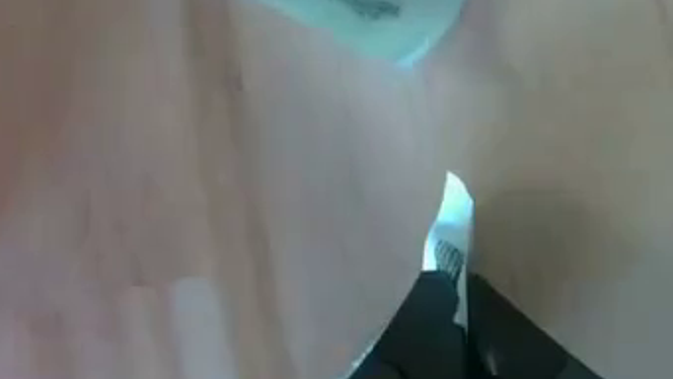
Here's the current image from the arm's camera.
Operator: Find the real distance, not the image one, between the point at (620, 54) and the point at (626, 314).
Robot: 4.6 centimetres.
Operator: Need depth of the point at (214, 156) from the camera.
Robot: 12.3 centimetres.
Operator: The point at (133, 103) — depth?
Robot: 12.7 centimetres.
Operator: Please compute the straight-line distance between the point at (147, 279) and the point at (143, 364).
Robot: 1.6 centimetres.
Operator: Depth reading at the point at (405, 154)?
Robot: 11.6 centimetres.
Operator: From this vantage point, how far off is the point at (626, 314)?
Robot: 10.6 centimetres.
